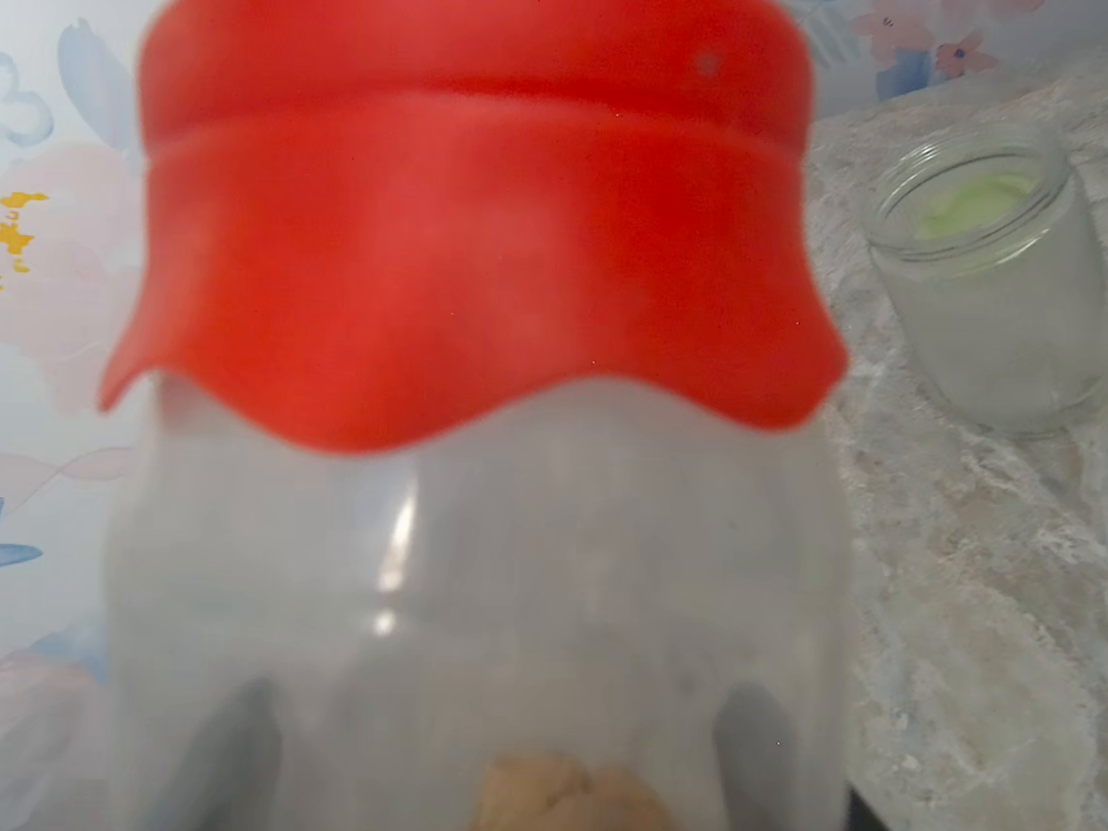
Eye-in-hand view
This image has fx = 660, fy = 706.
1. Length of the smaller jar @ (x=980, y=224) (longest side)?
14.7 centimeters
